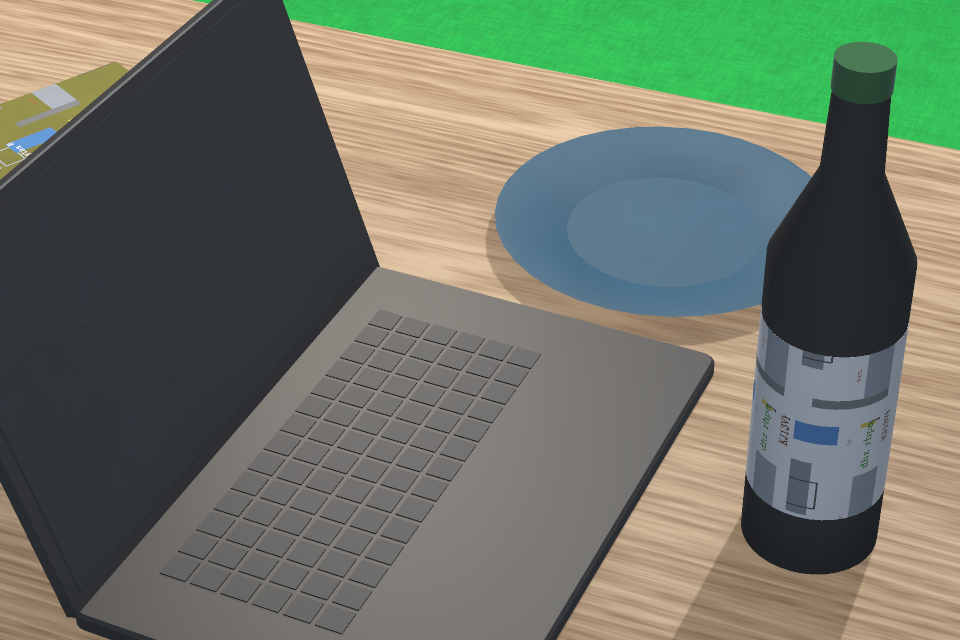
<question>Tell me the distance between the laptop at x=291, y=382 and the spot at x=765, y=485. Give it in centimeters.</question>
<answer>30.5 centimetres</answer>
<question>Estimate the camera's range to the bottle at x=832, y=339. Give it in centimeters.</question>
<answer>104.2 centimetres</answer>
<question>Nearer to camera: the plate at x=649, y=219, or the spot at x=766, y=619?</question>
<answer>The spot at x=766, y=619</answer>
